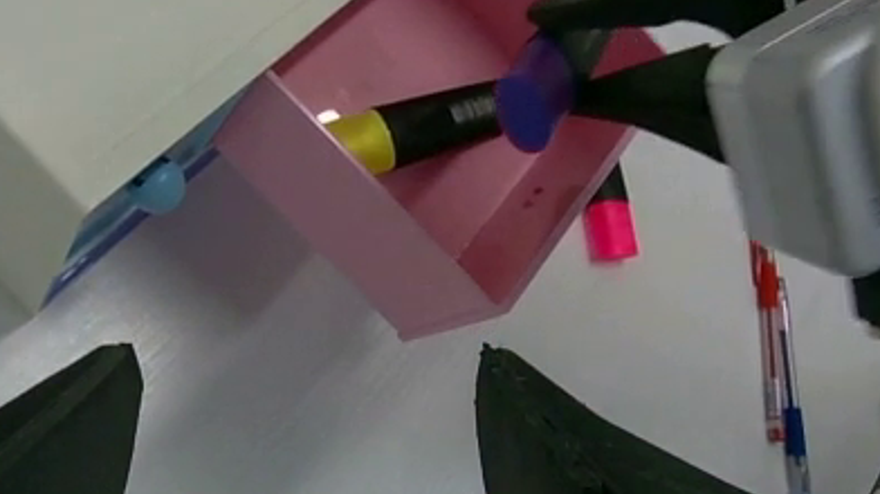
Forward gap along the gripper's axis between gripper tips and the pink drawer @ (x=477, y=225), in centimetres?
Approx. 17.6 cm.
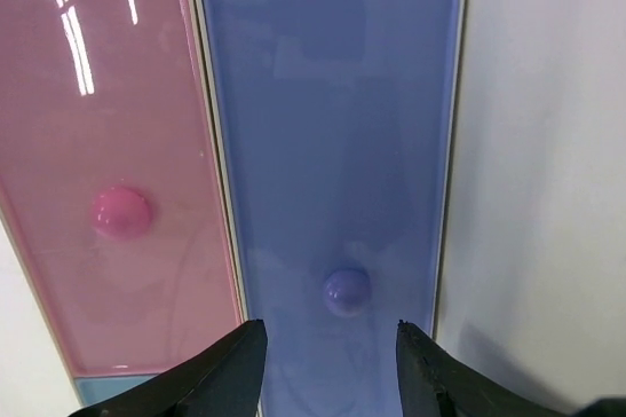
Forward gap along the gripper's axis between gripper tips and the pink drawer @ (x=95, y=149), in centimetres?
Approx. 4.5 cm.
